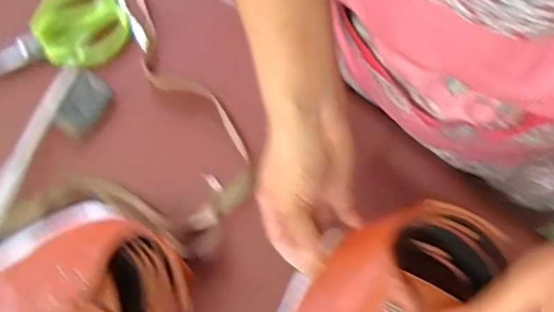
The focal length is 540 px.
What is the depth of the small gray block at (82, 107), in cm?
61.5
